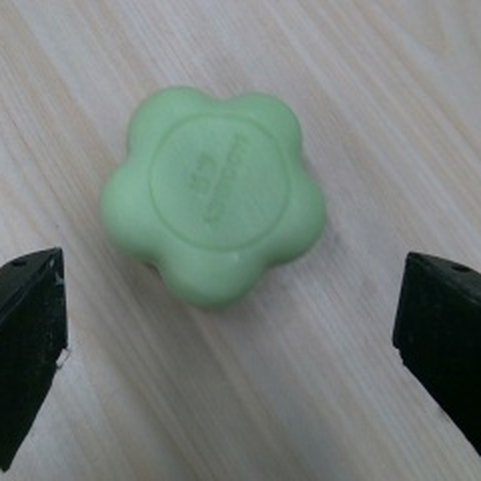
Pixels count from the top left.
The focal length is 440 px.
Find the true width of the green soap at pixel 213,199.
roughly 0.063 m
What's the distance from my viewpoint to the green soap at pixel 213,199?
roughly 0.118 m
